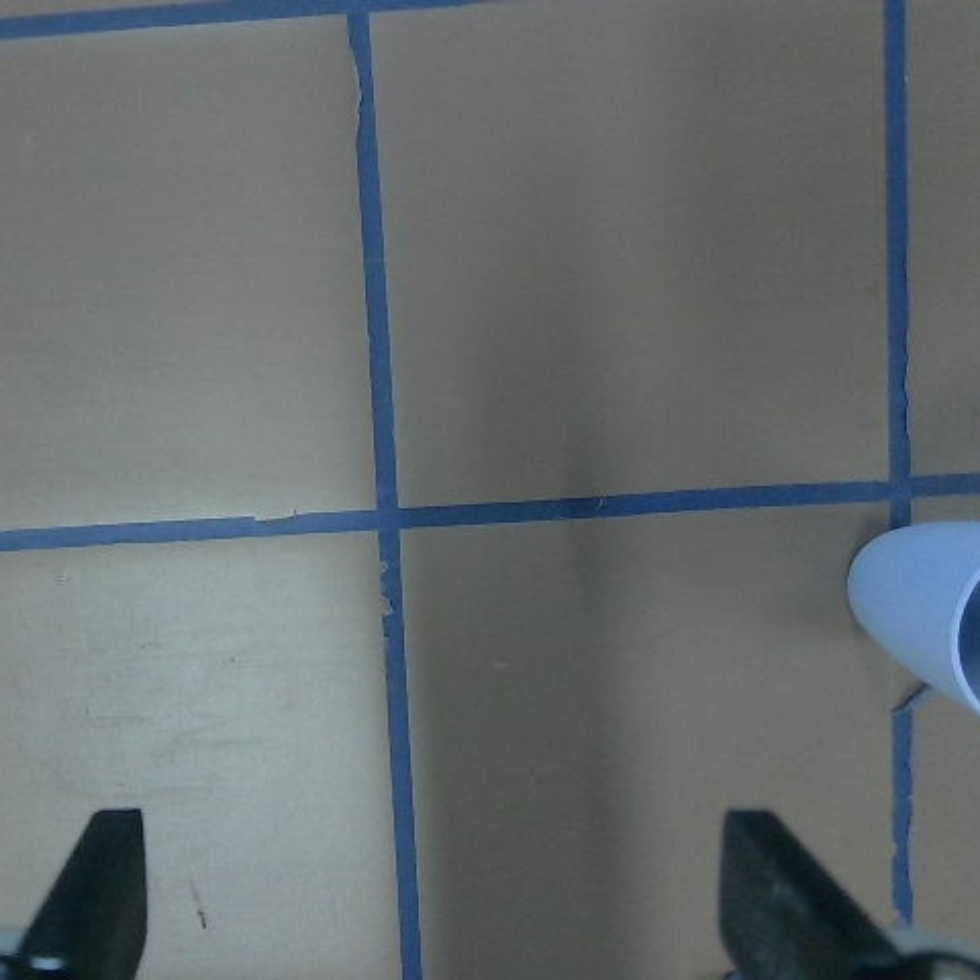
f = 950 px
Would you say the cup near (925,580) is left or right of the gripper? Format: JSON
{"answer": "right"}
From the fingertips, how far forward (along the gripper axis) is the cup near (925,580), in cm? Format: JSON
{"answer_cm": 21.6}
